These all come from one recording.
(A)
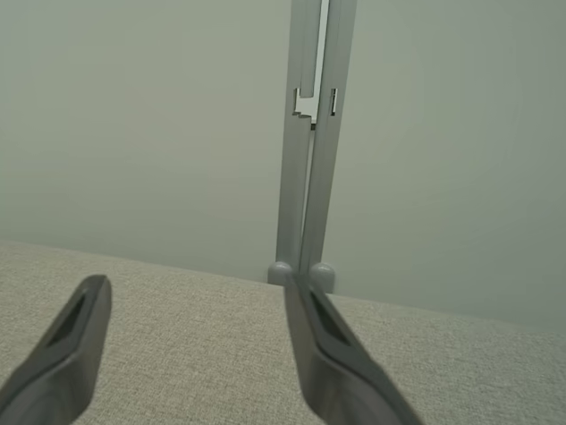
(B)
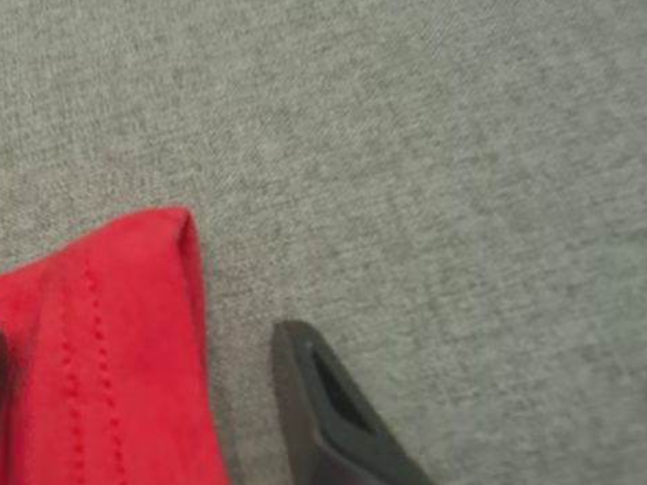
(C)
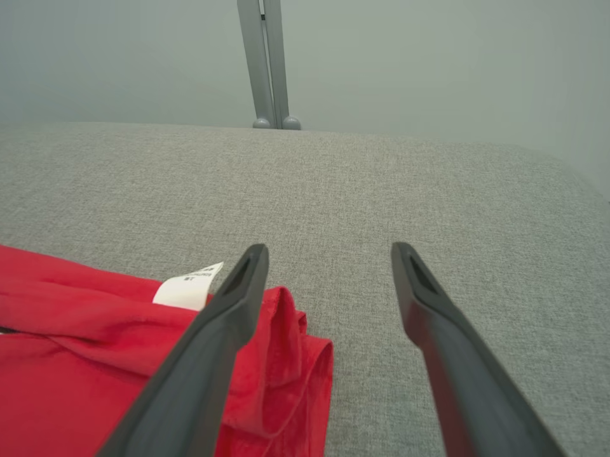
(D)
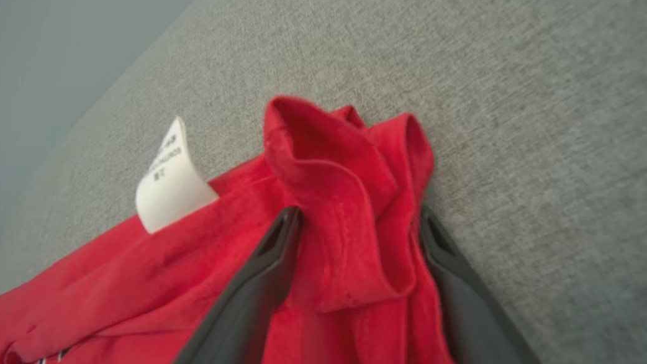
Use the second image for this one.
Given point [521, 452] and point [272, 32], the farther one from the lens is point [272, 32].
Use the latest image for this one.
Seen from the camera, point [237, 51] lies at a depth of 6.9 inches.
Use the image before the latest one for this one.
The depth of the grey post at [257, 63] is 23.0 inches.
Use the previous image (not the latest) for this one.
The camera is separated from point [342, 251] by 8.9 inches.
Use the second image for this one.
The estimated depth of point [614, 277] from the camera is 4.5 inches.
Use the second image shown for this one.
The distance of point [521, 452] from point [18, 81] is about 4.5 inches.
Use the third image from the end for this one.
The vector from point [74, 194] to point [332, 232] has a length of 1.8 inches.
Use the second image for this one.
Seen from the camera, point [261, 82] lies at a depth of 5.3 inches.
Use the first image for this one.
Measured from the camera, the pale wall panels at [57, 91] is 24.6 inches away.
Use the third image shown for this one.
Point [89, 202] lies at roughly 10.7 inches from the camera.
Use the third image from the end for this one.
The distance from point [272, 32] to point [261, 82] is 0.6 inches.
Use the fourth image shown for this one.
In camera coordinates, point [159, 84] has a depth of 8.7 inches.
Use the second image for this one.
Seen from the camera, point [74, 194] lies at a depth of 4.7 inches.
